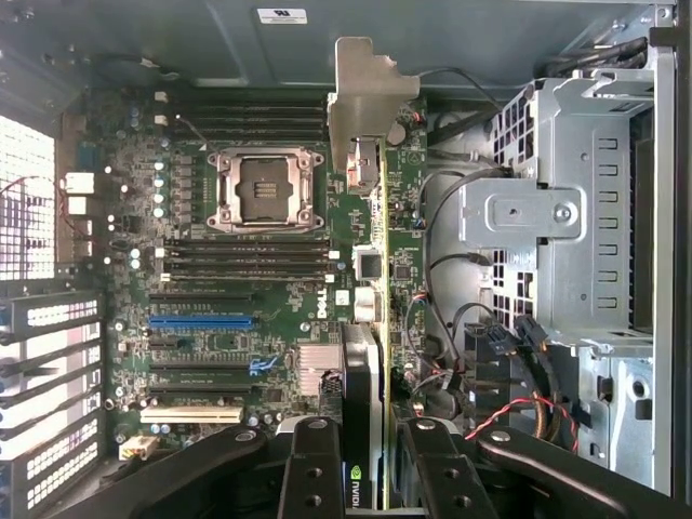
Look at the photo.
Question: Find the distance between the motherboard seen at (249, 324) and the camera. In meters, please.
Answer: 0.375 meters

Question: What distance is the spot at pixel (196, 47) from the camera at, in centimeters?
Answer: 31.1 centimeters

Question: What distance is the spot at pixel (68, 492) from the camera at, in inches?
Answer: 12.6 inches

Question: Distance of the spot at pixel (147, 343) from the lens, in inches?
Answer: 14.8 inches

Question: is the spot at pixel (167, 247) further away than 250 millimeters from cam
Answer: yep

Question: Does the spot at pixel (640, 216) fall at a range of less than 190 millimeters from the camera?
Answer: nope

